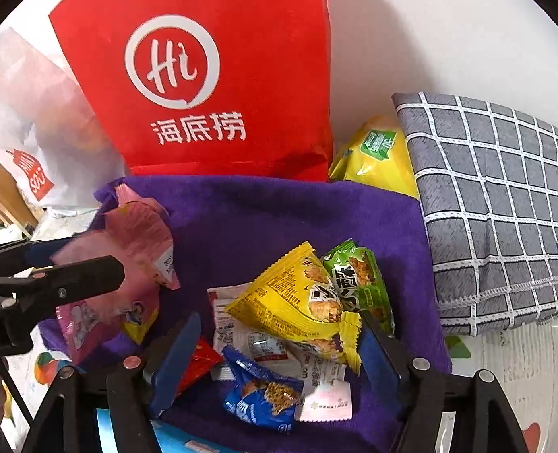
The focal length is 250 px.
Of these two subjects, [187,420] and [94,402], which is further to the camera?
[187,420]

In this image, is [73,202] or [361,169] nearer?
[361,169]

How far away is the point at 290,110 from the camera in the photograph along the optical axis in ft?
0.553

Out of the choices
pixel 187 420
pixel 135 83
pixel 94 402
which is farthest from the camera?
pixel 135 83

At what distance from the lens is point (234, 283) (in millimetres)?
199

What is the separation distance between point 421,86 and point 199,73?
246 mm

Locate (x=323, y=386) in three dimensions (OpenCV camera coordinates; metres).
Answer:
(0.028, 0.098, 0.129)

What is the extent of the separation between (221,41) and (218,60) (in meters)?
0.015

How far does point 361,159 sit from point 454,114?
4.67 inches

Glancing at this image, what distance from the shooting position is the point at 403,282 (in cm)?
15.6

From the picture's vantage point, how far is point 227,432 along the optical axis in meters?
0.110

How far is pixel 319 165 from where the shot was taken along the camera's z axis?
0.213m

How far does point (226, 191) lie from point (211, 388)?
0.175m

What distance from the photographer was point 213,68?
145 mm

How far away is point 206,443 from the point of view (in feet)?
0.305

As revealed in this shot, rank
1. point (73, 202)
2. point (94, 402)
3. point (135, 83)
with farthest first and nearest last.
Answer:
point (73, 202)
point (135, 83)
point (94, 402)

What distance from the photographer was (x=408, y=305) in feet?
0.466

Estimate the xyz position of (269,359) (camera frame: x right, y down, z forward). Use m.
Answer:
(-0.006, 0.084, 0.141)

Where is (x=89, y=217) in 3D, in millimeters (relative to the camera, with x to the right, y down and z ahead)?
(-276, -19, 285)

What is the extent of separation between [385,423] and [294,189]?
0.639 ft

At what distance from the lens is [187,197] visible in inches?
9.80

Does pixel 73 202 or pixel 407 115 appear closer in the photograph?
pixel 407 115

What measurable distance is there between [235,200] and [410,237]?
16.2cm
